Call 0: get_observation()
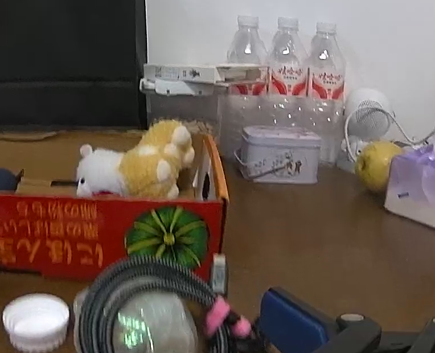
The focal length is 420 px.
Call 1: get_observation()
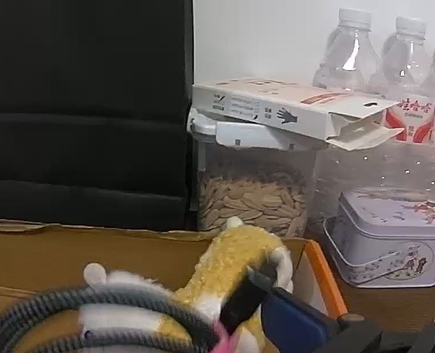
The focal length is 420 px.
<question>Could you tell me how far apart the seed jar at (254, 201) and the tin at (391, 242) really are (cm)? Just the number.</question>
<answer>12.4</answer>
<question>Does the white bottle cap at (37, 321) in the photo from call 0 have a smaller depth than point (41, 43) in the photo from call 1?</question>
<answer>yep</answer>
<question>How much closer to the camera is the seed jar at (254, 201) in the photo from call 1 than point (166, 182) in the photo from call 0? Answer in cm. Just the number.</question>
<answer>6.0</answer>
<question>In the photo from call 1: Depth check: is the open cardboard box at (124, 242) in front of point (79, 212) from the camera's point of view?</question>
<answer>yep</answer>
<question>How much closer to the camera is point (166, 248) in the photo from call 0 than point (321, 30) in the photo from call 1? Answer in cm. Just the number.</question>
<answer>11.4</answer>
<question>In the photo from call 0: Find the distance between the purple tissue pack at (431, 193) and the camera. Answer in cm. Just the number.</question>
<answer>44.4</answer>
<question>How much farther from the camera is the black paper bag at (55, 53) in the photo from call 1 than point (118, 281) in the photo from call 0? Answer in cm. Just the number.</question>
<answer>10.2</answer>
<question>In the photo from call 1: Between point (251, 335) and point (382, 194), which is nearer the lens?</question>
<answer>point (251, 335)</answer>
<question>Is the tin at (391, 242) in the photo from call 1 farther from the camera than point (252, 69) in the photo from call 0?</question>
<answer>nope</answer>
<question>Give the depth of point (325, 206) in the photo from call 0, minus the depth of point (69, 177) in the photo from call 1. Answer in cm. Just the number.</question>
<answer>15.2</answer>
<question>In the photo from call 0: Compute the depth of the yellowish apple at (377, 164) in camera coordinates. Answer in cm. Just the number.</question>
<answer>52.1</answer>
